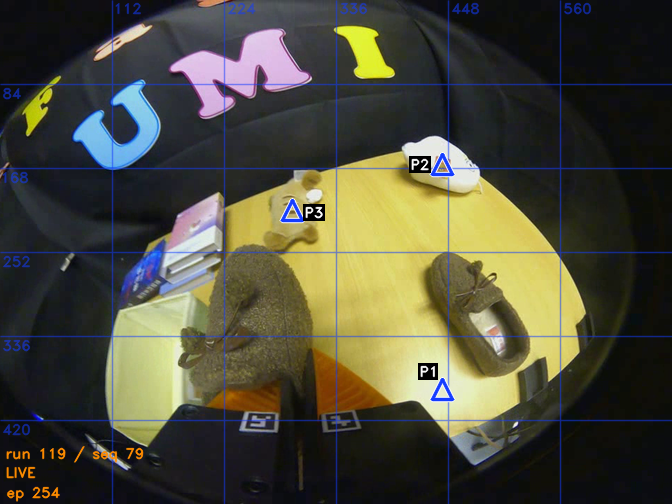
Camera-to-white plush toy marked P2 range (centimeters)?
Roughly 41.8 cm.
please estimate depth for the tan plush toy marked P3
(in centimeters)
Roughly 48.7 cm.
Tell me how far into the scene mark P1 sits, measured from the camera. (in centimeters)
Roughly 25.1 cm.
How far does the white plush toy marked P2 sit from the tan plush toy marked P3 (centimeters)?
Roughly 34.6 cm.
